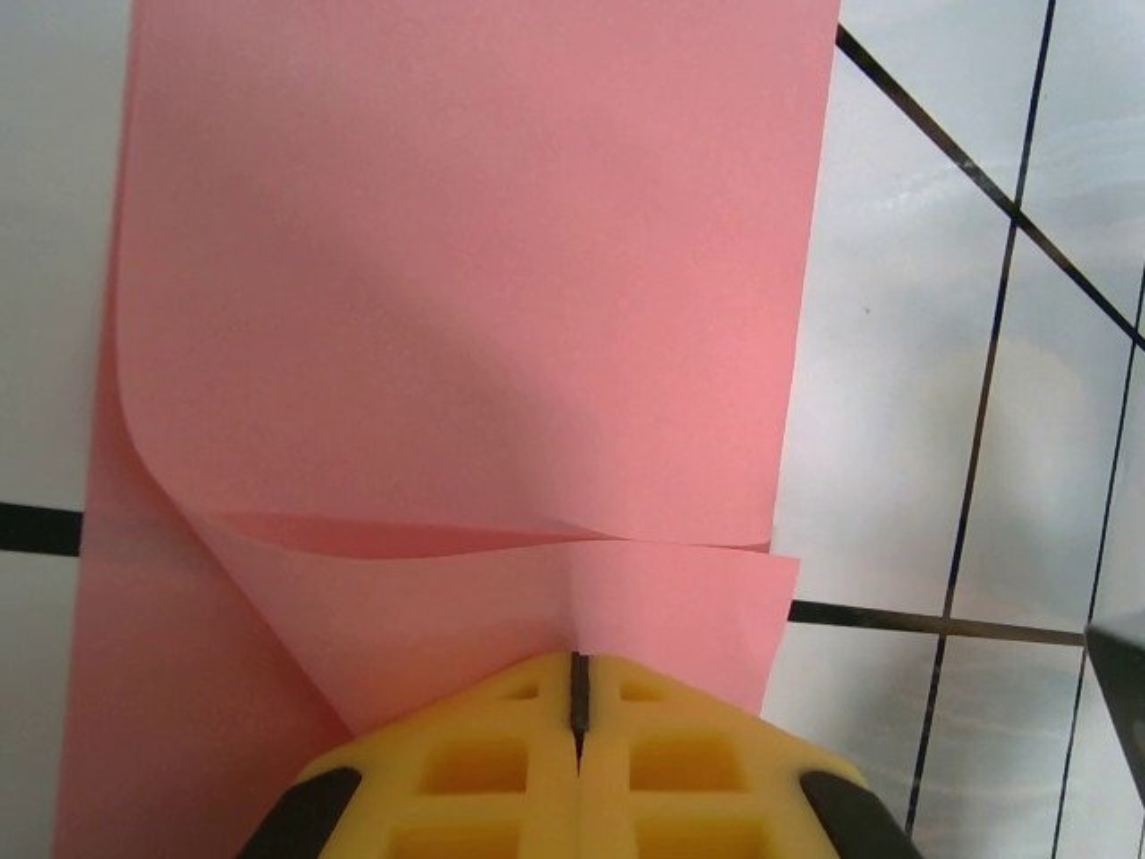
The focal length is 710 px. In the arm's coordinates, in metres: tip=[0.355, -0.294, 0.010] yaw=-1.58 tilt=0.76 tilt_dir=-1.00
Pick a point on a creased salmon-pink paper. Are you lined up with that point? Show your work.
Creased salmon-pink paper: pixel (451, 321)
Spot straight below the gripper: (564, 683)
Error right in the picture ≈ -0.016 m
Error up in the picture ≈ 0.048 m
Picture right, in the arm's axes = (cos(yaw), sin(yaw)) = (cos(-1.58), sin(-1.58)) = (-0.009, -1.000)
Picture up, in the arm's axes = (-sin(yaw), cos(yaw)) = (1.000, -0.009)
Move = error right × picture right + error up × picture up = -0.016 × (-0.009, -1.000) + 0.048 × (1.000, -0.009) = (0.048, 0.016) m
New position = tip + move = (0.355, -0.294) + (0.048, 0.016) = (0.403, -0.278) m
Distance to move = √(0.048² + 0.016²) = 0.051 m
Lined up (within 0.02 m)? 0.051 ≥ 0.02, so no
